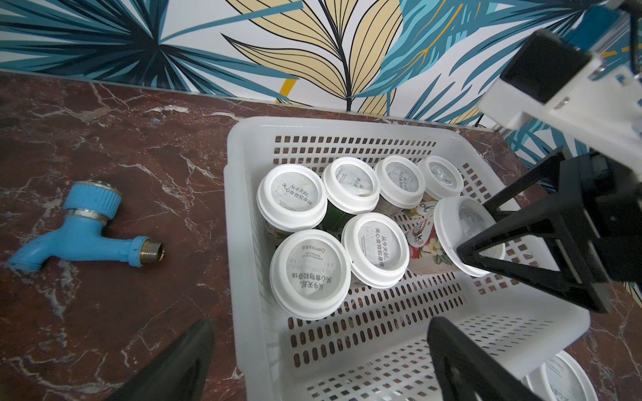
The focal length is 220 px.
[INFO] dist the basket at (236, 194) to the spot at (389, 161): 202 mm
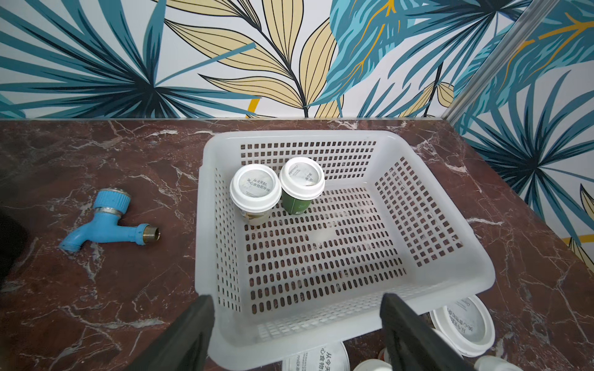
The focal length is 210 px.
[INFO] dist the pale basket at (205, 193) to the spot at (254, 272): 129 mm
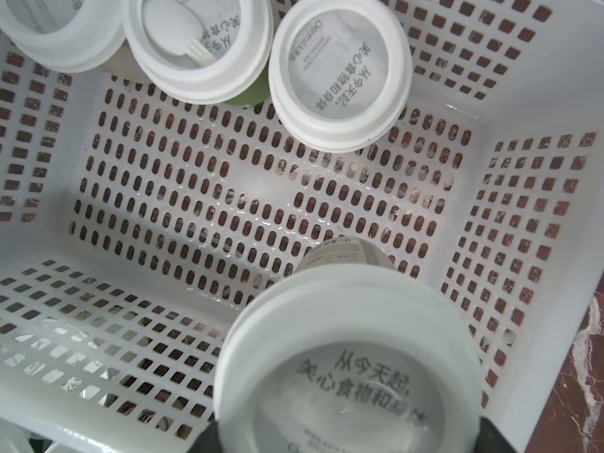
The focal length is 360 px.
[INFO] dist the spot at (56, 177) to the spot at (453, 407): 302 mm
